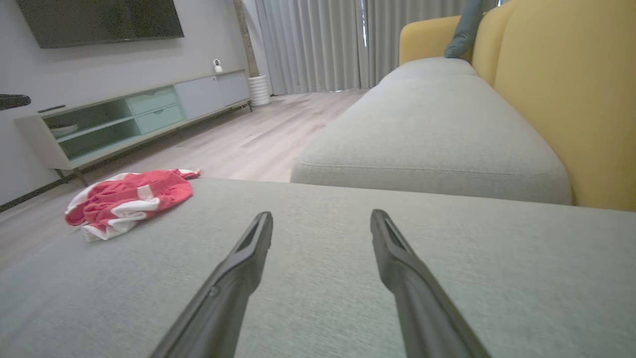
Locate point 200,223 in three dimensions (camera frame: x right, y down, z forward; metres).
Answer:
(-0.159, 0.032, 0.328)

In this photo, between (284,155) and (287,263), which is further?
(284,155)

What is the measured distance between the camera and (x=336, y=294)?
195 millimetres

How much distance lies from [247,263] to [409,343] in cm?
5.3

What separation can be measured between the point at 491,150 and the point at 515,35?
0.797m

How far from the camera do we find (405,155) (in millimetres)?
501

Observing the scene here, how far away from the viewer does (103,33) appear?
1.791m

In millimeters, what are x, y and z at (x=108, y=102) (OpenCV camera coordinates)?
(-1609, -741, 1819)

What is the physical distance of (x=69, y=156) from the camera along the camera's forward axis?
5.361 feet

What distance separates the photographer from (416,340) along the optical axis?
0.063 metres

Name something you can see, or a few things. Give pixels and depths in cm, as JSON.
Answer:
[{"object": "grey sofa seat", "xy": [427, 130], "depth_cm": 55.3}, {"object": "garment", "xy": [129, 198], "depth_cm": 36.7}, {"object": "low TV cabinet", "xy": [124, 114], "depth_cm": 191.4}]

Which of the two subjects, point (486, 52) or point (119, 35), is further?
point (119, 35)

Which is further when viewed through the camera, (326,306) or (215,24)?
(215,24)

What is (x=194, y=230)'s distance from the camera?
0.312m

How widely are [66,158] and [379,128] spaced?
2.051 metres

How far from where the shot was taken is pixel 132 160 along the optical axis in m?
2.035

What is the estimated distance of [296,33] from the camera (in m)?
3.473

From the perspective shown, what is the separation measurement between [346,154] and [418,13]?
3.372m
